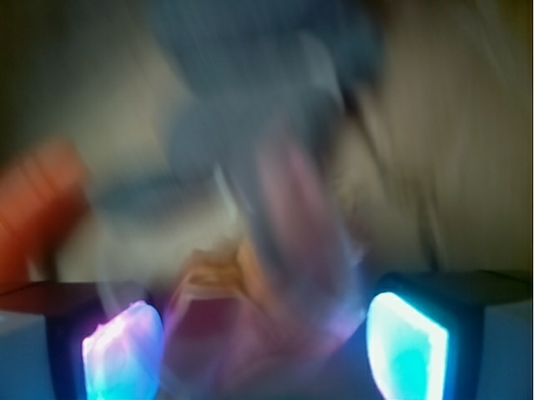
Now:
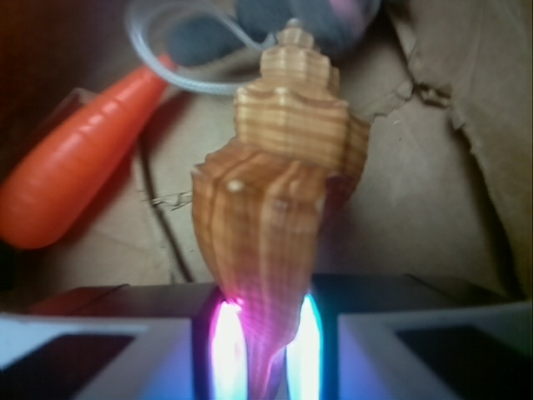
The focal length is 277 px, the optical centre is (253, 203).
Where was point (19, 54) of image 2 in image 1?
out of view
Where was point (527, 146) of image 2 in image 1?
[529, 229]
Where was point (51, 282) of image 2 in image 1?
out of view
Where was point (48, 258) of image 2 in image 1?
out of view
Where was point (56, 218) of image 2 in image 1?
out of view
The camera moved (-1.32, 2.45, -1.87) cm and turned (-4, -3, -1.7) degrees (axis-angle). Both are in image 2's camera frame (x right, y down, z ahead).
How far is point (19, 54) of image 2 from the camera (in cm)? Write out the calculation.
In image 1: out of view, so can't triangulate
Depth by eye ≈ 10.4 cm
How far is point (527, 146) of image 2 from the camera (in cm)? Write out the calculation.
In image 1: (529, 229)
Lens distortion: too large to triangulate
Depth by eye ≈ 8.3 cm
